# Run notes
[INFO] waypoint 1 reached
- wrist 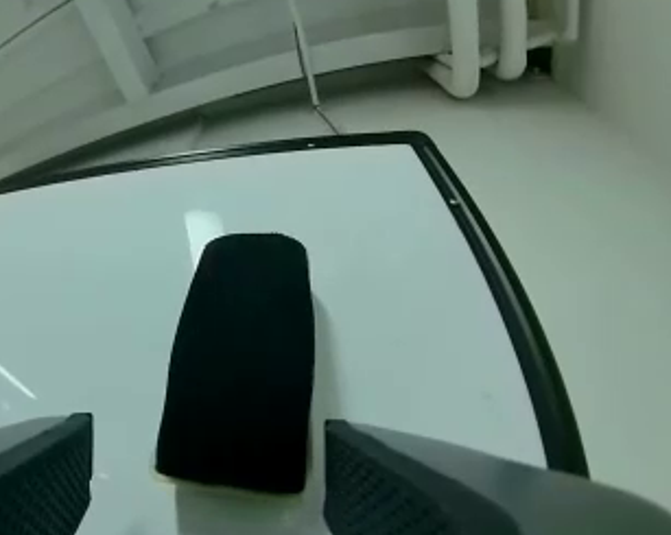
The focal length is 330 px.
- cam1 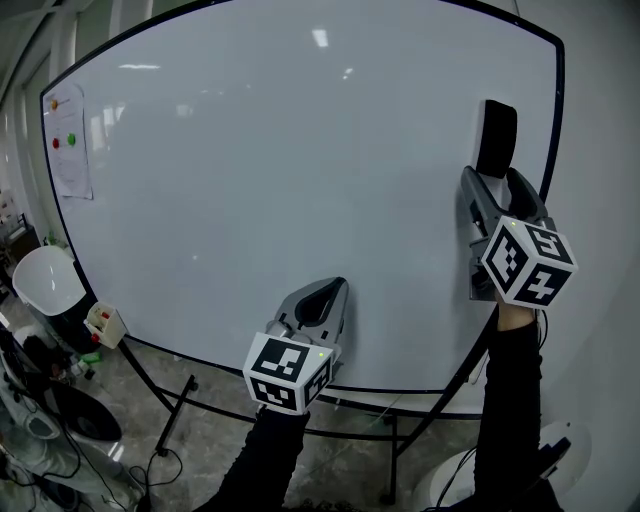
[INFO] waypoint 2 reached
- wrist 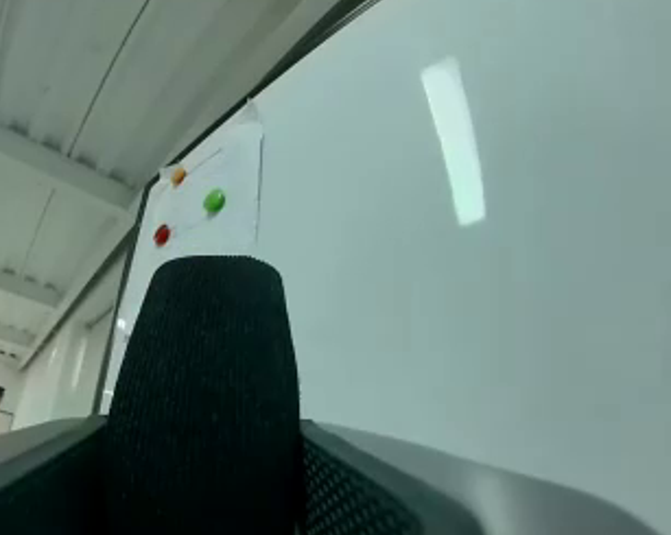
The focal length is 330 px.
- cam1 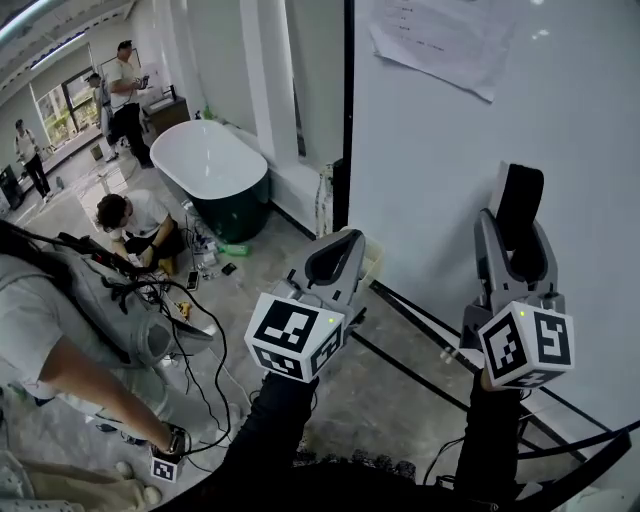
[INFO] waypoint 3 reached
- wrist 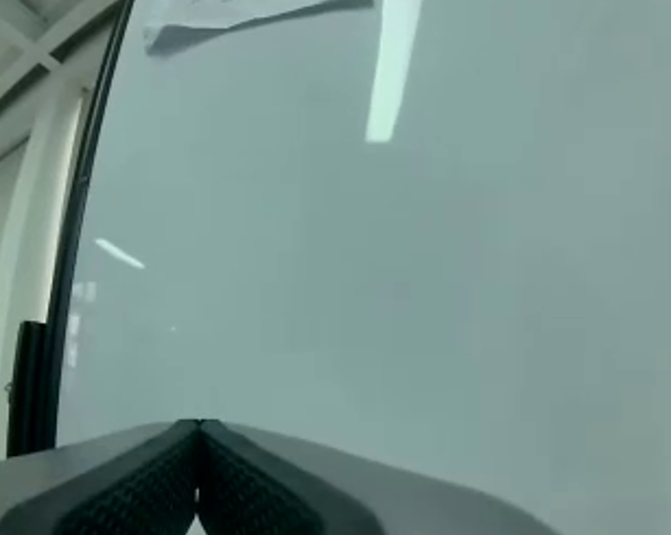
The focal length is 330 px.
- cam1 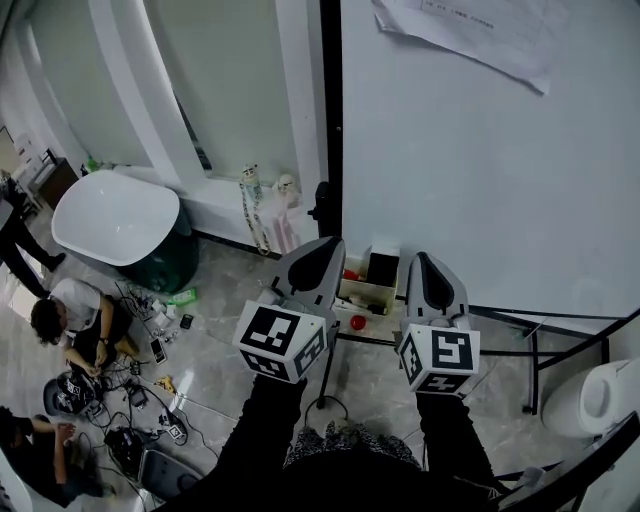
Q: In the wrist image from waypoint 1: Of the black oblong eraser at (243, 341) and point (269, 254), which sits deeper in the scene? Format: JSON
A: {"estimate": "point (269, 254)"}
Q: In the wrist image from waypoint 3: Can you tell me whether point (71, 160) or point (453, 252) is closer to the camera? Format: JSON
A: {"estimate": "point (453, 252)"}
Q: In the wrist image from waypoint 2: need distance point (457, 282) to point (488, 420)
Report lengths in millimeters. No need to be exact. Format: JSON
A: {"estimate_mm": 69}
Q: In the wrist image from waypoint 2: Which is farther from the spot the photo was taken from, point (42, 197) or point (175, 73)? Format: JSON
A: {"estimate": "point (42, 197)"}
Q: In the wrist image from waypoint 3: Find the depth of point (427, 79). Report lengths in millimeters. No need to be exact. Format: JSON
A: {"estimate_mm": 197}
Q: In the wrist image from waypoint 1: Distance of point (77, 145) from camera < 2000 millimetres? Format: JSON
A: {"estimate": true}
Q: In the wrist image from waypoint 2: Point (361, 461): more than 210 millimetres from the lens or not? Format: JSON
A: {"estimate": false}
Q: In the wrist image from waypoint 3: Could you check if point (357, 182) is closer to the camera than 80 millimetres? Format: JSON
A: {"estimate": false}
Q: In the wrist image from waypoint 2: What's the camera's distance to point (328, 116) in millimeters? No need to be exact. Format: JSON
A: {"estimate_mm": 303}
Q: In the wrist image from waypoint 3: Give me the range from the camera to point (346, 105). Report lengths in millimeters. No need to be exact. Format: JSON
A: {"estimate_mm": 195}
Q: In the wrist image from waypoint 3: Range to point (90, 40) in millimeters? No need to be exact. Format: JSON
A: {"estimate_mm": 1203}
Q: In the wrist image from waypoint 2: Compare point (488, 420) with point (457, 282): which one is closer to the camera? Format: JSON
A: {"estimate": "point (488, 420)"}
